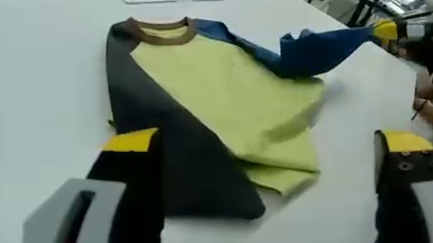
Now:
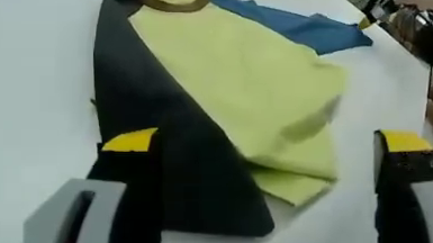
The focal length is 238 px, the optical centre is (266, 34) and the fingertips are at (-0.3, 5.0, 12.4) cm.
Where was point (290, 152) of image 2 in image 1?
[275, 150]
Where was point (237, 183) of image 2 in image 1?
[230, 177]
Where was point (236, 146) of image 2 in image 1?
[228, 147]
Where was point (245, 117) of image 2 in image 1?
[235, 124]
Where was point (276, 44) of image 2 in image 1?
[258, 64]
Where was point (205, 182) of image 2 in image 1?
[204, 176]
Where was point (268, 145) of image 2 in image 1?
[255, 146]
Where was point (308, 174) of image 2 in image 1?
[292, 168]
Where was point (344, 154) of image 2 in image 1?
[324, 151]
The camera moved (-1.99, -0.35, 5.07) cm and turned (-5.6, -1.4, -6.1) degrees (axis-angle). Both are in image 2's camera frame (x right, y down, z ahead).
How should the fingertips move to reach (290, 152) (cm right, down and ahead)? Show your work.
Same point in image 1: (275, 150)
Lens distortion: large, but it mostly cancels out here
With the camera's turn undone = (275, 150) rotated by (5.6, 1.4, 6.1) degrees = (270, 123)
Shift in y = 123 - 152 = -29 px
Pixels from centre = 123 - 34 = 89 px
Depth = (focal length * move down - pixels from centre * move ahead) / shift = (238 * (-0.35) - 89 * 5.07) / (-29) = (-83.3 - 451.23) / (-29) = -534.53 / (-29) = 18.4 cm
Right of the camera: about 2.1 cm
Down from the camera: about 10.1 cm
Offset = (right, down, depth) - fingertips = (2.1, 10.1, 18.4) - (-0.3, 5.0, 12.4) = (2.4, 5.1, 6.0) cm
Between the fingers? no
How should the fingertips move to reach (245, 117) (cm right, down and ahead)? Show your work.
Same point in image 1: (235, 124)
Lens distortion: too large to triangulate
Depth by eye: about 21.1 cm
Right of the camera: about -1.9 cm
Down from the camera: about 7.8 cm
Offset = (right, down, depth) - fingertips = (-1.9, 7.8, 21.1) - (-0.3, 5.0, 12.4) = (-1.6, 2.8, 8.7) cm
Between the fingers? no
